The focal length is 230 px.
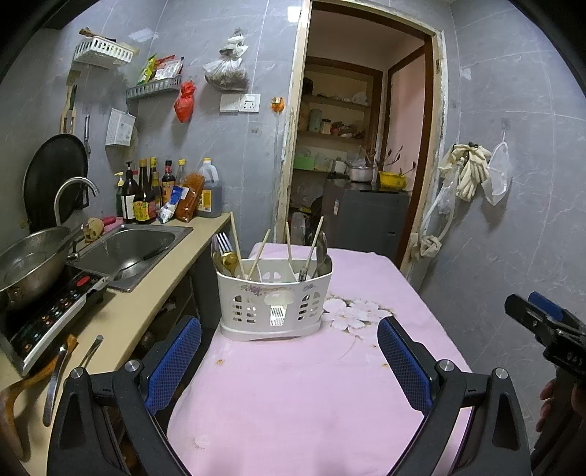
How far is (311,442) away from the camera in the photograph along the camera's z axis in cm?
20.8

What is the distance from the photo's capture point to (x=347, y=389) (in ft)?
0.947

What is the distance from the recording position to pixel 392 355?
3.53 inches

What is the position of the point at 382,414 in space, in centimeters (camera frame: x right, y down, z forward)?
(13.3, 23.0, 24.4)

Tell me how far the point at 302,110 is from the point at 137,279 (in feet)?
6.990

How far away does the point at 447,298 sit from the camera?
0.894m

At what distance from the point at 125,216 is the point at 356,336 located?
0.967m

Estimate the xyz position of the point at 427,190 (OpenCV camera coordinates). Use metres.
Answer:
(0.691, -0.320, 0.947)

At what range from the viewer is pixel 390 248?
1.490 meters

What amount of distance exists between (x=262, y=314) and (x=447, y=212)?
0.943 m

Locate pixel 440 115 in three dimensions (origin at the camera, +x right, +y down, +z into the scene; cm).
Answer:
(74.5, -68.4, 76.3)

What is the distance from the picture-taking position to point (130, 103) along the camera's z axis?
0.681 meters

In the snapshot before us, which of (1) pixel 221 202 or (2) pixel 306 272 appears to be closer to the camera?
(2) pixel 306 272

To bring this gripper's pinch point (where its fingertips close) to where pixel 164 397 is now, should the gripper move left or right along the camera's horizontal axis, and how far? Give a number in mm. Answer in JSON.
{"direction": "left", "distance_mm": 46}

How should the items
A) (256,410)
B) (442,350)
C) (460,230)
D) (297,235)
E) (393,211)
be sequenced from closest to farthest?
1. (256,410)
2. (442,350)
3. (460,230)
4. (393,211)
5. (297,235)

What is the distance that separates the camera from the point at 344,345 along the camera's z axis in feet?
1.236

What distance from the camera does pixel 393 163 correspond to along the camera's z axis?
5.337ft

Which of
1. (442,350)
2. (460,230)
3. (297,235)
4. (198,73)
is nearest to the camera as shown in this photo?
(442,350)

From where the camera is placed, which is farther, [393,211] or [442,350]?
[393,211]

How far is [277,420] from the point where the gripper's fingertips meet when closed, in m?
0.211

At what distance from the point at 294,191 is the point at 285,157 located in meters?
1.290

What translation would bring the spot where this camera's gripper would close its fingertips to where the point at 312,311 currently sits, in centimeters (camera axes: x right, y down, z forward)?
(3.9, 6.3, 25.0)

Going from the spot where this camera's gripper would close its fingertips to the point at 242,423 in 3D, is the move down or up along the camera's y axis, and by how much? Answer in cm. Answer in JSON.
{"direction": "down", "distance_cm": 18.2}

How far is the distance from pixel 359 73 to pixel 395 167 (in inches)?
43.60

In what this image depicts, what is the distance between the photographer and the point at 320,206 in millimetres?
1851

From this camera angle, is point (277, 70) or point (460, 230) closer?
point (277, 70)

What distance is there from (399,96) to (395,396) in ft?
6.861
